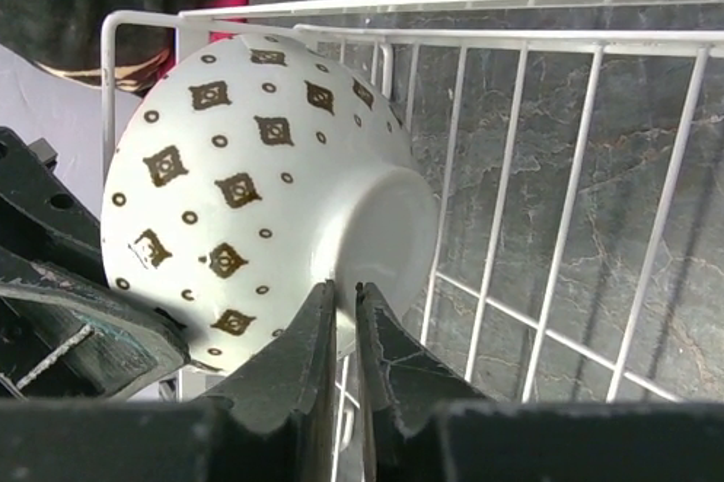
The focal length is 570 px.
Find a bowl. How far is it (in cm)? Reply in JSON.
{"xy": [264, 179], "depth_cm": 14.4}
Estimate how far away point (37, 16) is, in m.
0.422
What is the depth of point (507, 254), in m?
0.242
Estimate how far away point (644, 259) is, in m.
0.189
